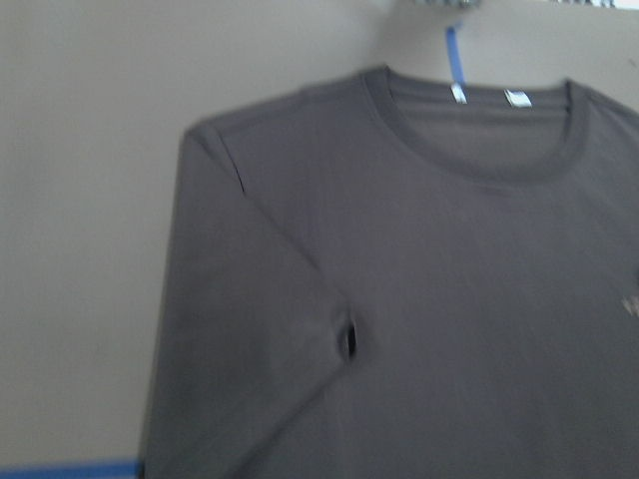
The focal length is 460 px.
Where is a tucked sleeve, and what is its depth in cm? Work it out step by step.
Location: (256, 334)
Endpoints: (163, 303), (354, 326)
Span in the image = √((354 − 163)² + (326 − 303)²) = 192 px
True span ≈ 11.8 cm
Distance from the camera = focal length × true span ÷ span in the image = 460 × 11.8 ÷ 192 = 28.3 cm
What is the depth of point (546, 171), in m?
0.370
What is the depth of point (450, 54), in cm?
40.5
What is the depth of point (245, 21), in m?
0.385
